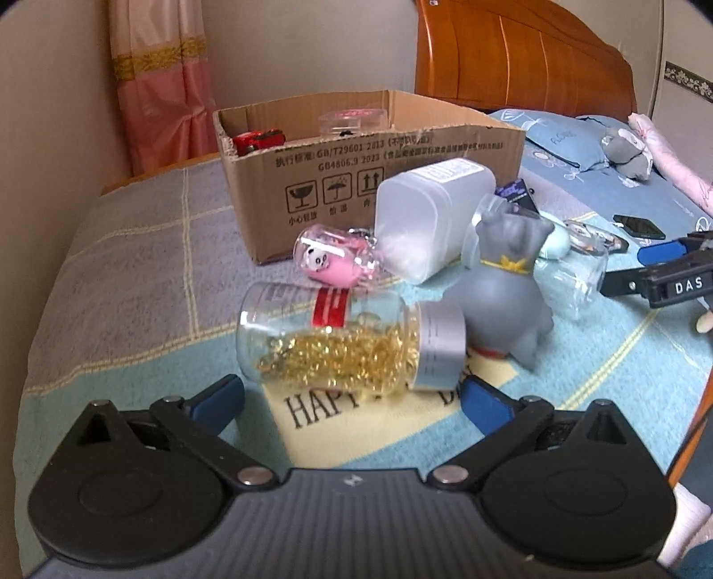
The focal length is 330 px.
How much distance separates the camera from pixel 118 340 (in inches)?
6.44

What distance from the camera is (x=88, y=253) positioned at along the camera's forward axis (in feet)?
0.74

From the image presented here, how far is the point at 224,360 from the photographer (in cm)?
16.1

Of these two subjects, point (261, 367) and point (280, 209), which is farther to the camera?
point (280, 209)

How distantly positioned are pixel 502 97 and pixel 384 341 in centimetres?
126.5

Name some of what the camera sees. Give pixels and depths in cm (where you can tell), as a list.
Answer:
- white plastic bottle (428,218): 17.0 cm
- grey figurine (508,285): 14.5 cm
- pink panda capsule (332,258): 18.8 cm
- cardboard box (357,178): 20.3 cm
- clear container (352,120)
- red toy car (259,138): 30.3 cm

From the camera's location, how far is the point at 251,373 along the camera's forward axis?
0.13 meters

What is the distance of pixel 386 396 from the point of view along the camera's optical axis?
148 millimetres

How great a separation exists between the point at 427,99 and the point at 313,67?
768mm

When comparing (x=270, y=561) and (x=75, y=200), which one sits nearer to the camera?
(x=270, y=561)

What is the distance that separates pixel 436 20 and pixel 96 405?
120.1cm

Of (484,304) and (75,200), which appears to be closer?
(484,304)

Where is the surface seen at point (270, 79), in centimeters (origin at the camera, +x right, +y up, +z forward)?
(-25.8, 69.4, 85.4)

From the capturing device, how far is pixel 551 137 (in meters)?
0.78

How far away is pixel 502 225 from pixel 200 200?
273 millimetres

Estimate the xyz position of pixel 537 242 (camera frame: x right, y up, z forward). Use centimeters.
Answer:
(8.6, 2.7, 13.7)

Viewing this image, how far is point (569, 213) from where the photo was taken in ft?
0.97

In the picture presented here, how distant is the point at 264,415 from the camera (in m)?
0.14
